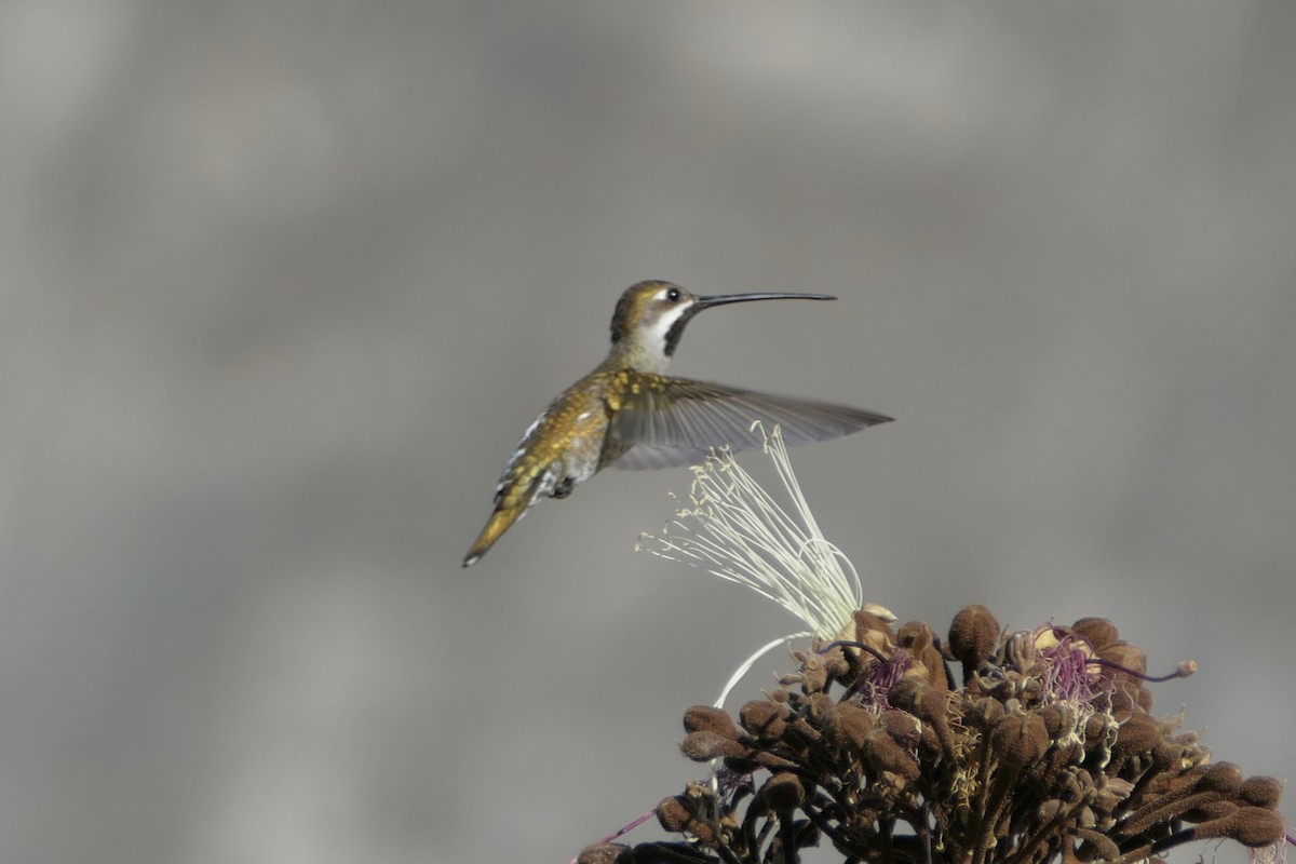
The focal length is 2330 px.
Input: What's the distance to the hummingbird at (650, 408) from the camera position? I need it in centimeters.
Output: 57.1 cm
Input: What's the distance to pixel (931, 661) from the camera position? I need it in centimeters.
Output: 42.8 cm
Input: What's the distance to pixel (645, 393) from the camera position? I need it in centimeters.
Output: 57.7 cm
